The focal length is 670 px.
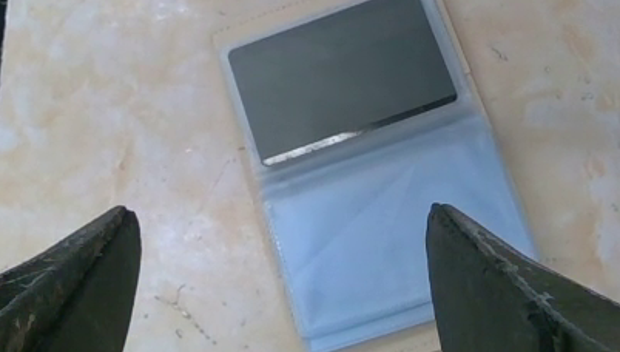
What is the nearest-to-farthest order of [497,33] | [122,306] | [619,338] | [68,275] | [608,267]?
[619,338] → [68,275] → [122,306] → [608,267] → [497,33]

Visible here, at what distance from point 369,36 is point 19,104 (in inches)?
6.48

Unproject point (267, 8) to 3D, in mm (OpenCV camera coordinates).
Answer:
(-19, -76, 299)

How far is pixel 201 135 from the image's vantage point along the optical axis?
0.958 feet

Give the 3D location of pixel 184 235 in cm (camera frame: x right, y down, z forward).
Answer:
(-5.3, 2.5, 28.5)

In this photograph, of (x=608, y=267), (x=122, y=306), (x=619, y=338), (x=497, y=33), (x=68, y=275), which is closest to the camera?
(x=619, y=338)

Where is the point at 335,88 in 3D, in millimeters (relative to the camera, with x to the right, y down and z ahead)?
(11, -37, 278)

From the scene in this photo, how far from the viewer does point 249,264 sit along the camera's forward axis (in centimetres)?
27.9

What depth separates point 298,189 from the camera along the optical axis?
0.906 feet

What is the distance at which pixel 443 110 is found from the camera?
0.901ft

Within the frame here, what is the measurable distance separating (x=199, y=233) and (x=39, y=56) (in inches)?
4.62

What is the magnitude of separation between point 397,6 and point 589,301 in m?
0.205

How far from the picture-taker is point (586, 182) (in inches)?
10.56

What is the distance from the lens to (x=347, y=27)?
0.282 m

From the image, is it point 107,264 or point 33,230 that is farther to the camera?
point 33,230

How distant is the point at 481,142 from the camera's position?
27.0cm

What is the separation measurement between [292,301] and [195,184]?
2.59 inches

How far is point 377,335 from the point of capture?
0.856ft

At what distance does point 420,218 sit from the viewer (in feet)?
0.869

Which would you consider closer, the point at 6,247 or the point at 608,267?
the point at 608,267

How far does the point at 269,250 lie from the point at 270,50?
0.085 metres

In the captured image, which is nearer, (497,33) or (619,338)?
(619,338)

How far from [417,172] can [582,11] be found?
3.95 inches
